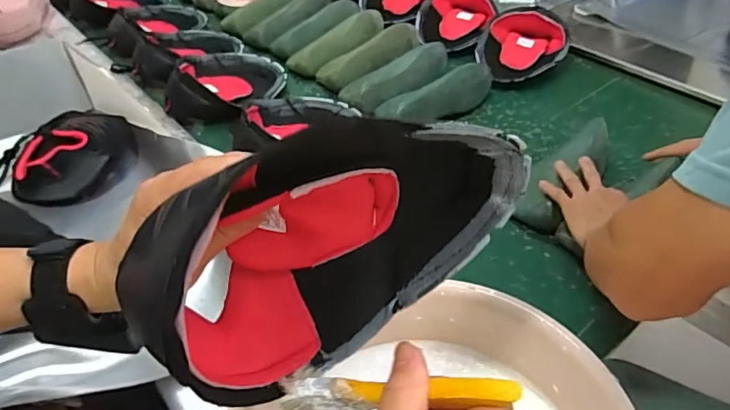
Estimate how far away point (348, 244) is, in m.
0.277
